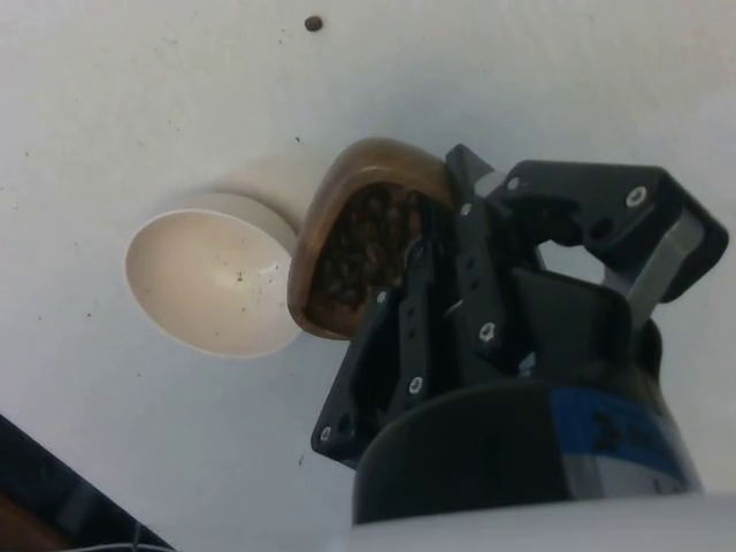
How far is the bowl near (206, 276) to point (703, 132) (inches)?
About 12.7 in
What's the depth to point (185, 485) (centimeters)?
About 68.1 cm
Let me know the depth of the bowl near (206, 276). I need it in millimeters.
About 488 mm
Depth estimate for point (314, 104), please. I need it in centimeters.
About 40.7 cm
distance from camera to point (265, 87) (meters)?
About 0.406 m
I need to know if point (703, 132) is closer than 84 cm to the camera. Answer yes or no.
Yes
